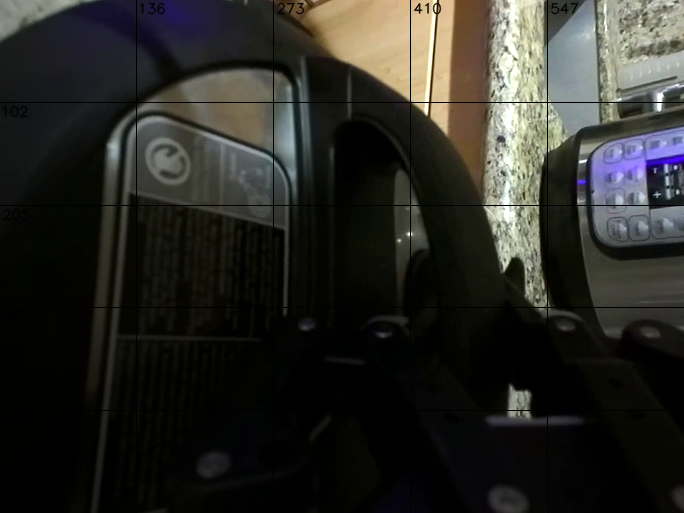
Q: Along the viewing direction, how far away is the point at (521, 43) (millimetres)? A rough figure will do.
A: 516 millimetres
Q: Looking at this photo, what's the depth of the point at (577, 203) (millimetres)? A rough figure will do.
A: 467 millimetres
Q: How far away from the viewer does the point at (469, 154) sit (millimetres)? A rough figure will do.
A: 506 millimetres
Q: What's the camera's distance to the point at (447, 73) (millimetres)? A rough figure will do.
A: 567 millimetres
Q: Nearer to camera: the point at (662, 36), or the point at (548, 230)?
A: The point at (548, 230)
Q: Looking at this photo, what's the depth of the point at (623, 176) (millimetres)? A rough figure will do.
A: 440 millimetres
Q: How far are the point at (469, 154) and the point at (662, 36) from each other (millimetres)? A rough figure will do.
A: 819 millimetres
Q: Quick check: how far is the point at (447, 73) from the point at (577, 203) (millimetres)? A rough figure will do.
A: 208 millimetres
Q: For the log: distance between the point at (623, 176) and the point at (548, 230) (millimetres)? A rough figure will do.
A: 83 millimetres
